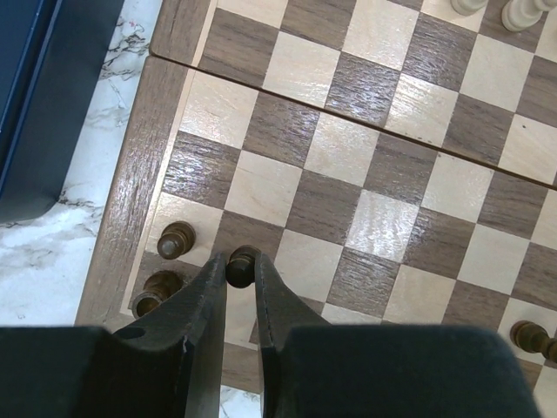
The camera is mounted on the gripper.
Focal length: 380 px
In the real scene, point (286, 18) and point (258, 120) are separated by five centimetres, point to point.
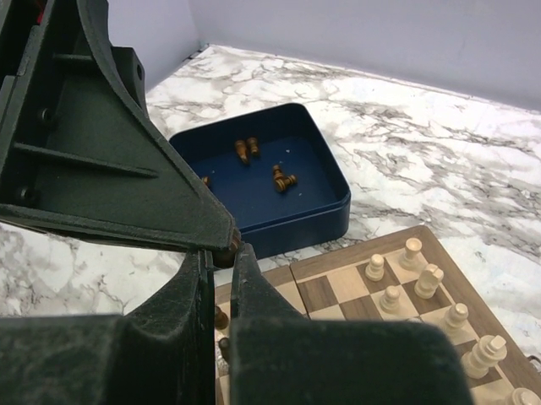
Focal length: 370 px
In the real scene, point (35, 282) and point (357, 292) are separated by thirty-seven centimetres, point to point.
